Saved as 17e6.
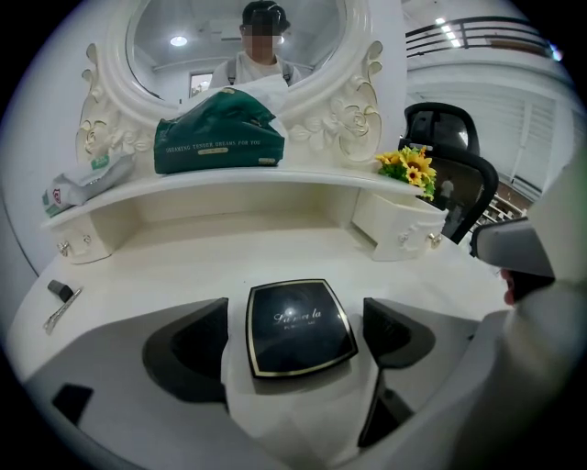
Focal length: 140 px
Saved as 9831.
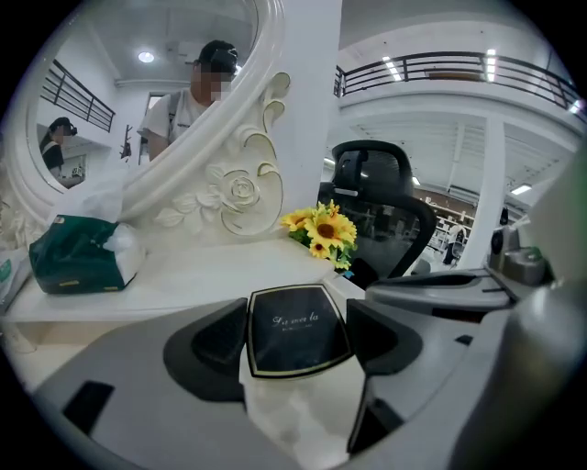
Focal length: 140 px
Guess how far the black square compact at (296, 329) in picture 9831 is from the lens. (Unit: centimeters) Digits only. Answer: 8.5
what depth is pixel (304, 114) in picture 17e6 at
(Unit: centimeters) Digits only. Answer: 19.6
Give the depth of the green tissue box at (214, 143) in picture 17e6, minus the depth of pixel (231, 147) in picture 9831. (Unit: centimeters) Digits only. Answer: -6.1
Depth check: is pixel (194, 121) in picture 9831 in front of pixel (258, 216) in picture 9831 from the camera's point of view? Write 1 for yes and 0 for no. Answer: 1
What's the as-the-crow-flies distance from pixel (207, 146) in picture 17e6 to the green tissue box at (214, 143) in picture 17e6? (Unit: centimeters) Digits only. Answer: 0.9
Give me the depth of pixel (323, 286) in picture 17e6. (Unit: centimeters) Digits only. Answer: 10.8
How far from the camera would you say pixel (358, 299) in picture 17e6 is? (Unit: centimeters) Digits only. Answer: 12.1
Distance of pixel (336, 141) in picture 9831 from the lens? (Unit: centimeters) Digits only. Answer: 320.6
